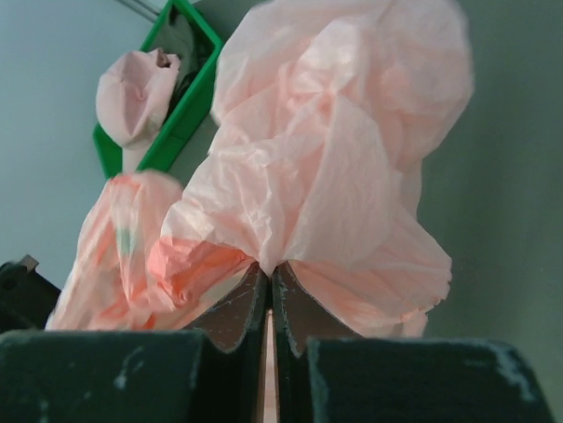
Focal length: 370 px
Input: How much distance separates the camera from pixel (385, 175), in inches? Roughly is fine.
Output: 5 in.
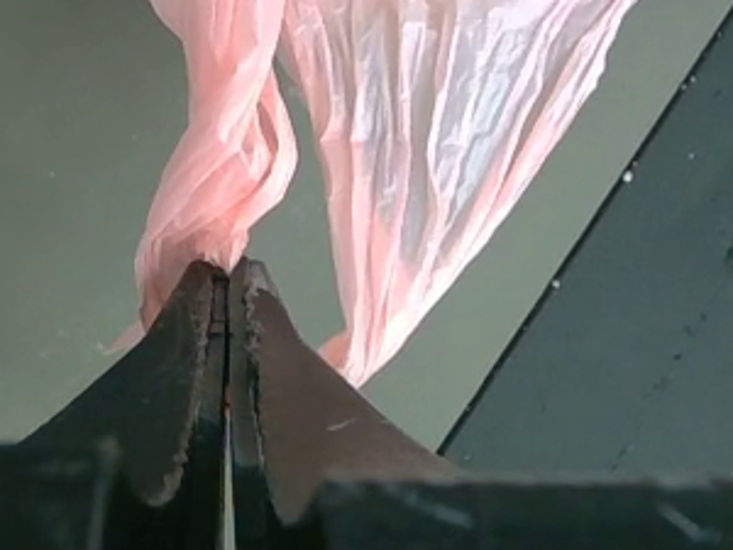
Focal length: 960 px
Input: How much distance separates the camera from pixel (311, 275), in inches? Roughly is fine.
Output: 13 in.
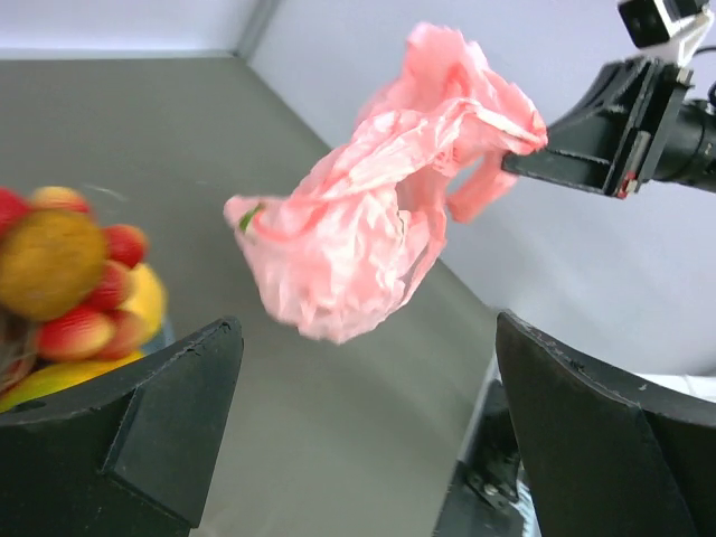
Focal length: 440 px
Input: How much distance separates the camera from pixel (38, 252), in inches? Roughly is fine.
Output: 9 in.
